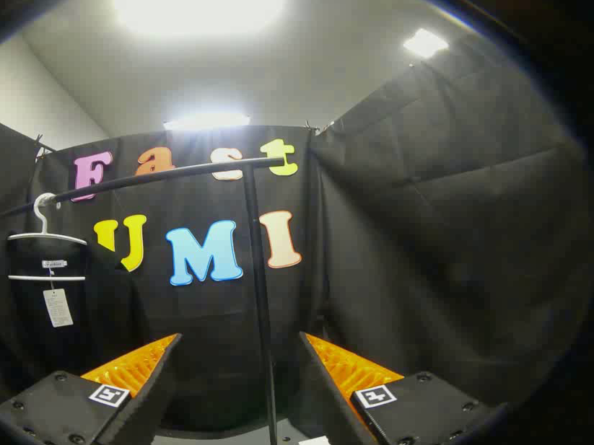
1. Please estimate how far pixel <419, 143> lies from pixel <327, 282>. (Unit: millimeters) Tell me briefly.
Somewhere around 774 mm.
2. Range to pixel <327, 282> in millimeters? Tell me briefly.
1046 mm from the camera.
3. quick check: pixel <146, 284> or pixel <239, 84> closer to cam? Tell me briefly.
Looks like pixel <146, 284>.
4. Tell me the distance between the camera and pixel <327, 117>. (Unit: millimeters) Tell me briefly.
3184 mm from the camera.
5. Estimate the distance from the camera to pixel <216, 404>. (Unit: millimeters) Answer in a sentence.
I'd estimate 739 mm.
